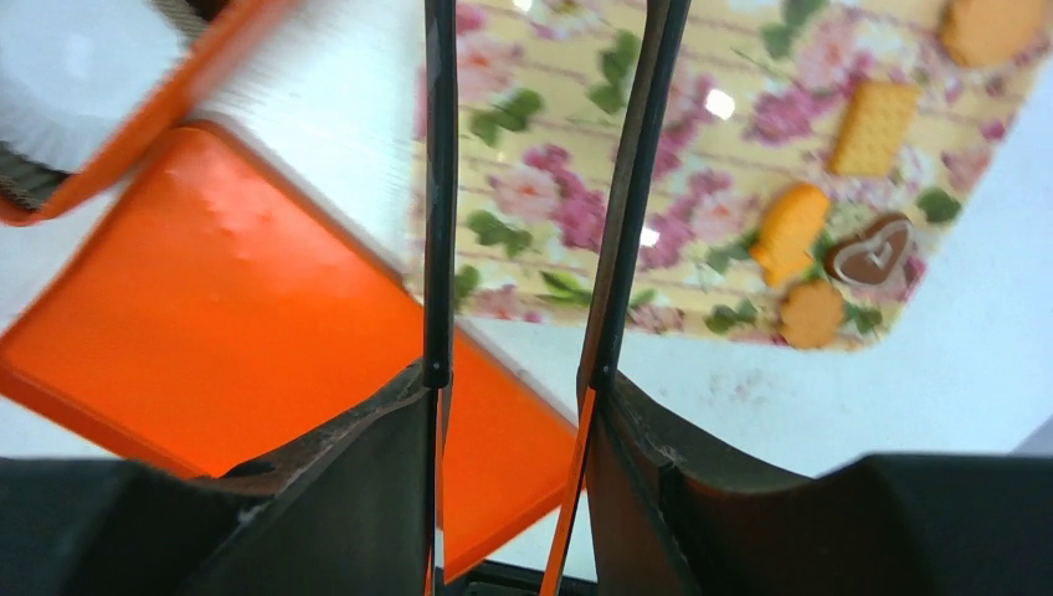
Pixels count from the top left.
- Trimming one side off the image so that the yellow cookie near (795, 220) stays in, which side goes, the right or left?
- left
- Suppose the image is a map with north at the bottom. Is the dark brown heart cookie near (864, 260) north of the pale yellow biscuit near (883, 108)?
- yes
